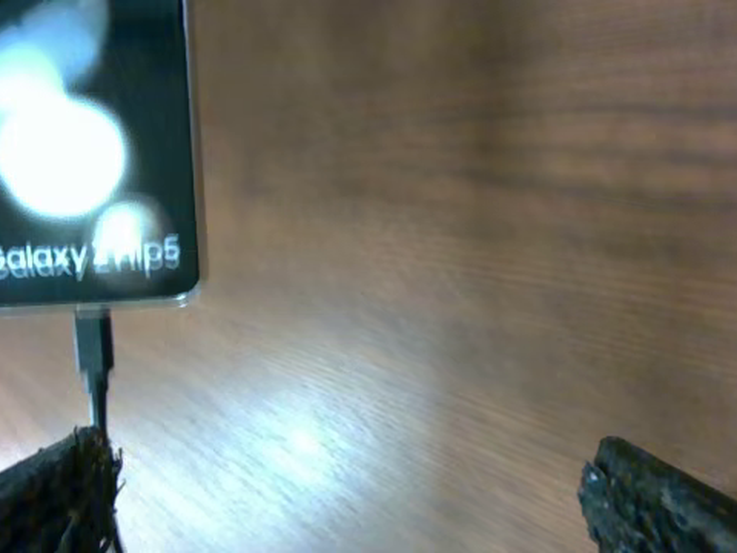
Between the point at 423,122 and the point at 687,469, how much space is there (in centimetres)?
12.8

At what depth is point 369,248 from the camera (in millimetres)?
187

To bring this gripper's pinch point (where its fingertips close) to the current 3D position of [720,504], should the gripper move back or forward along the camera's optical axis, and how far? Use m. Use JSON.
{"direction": "back", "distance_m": 0.028}

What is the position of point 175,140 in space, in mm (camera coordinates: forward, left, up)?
(142, 56, 39)

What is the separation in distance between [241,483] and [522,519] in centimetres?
13.4

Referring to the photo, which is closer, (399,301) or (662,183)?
(662,183)

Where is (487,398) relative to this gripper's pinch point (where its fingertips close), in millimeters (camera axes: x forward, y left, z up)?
(58, -39, -3)

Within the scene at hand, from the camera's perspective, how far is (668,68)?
0.418 ft

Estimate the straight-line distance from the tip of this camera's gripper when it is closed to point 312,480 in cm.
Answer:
11.5

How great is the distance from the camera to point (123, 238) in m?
0.14

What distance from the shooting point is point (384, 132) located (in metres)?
0.19

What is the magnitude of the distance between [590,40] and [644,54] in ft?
0.05

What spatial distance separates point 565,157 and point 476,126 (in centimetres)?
3.2

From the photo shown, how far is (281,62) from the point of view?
0.23 meters

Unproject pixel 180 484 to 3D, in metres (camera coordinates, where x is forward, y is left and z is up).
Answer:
(0.260, 0.100, -0.110)

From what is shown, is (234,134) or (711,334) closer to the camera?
(711,334)

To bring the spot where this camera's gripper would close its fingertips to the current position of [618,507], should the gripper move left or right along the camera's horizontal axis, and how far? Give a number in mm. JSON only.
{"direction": "right", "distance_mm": 46}

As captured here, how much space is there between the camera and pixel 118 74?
0.14 meters

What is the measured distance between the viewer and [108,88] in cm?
13.7

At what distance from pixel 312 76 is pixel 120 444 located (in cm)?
25.1

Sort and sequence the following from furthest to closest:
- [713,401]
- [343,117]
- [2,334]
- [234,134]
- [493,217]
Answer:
[2,334]
[234,134]
[343,117]
[493,217]
[713,401]

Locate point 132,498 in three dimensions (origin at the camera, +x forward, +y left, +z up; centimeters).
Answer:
(29.3, 14.1, -13.3)

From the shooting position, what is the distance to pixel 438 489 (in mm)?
161

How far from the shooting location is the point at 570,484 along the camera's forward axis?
13.6 cm

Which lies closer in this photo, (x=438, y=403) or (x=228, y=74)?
(x=438, y=403)

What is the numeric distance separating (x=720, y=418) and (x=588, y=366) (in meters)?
0.03

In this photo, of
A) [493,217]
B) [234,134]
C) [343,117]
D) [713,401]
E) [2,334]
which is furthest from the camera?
[2,334]
